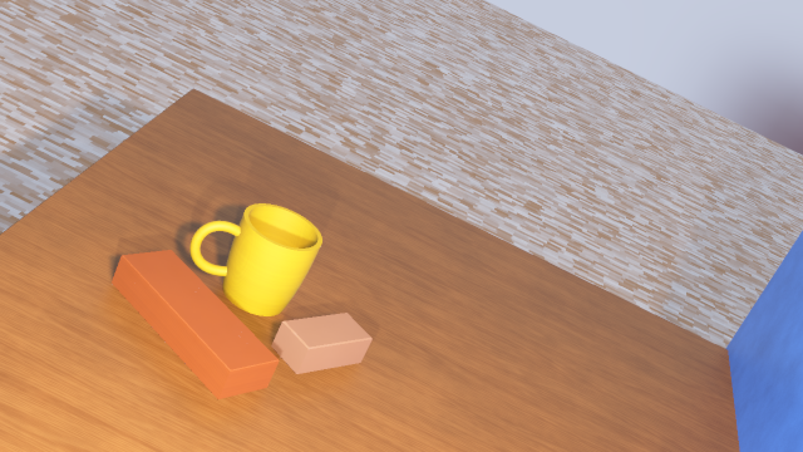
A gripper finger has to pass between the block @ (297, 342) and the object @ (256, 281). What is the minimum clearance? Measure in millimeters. 37 millimetres.
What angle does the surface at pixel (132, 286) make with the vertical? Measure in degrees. 0 degrees.
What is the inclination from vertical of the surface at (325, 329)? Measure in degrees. 90 degrees.
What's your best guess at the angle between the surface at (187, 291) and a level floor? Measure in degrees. 0 degrees.
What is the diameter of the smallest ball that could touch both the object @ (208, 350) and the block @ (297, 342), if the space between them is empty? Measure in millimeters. 43 millimetres.
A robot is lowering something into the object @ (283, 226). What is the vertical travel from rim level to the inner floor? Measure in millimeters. 80 millimetres.
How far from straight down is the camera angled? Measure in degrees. 66 degrees.
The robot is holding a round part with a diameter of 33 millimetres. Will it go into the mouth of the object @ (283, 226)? Yes.
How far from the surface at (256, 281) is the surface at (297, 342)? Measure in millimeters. 79 millimetres.
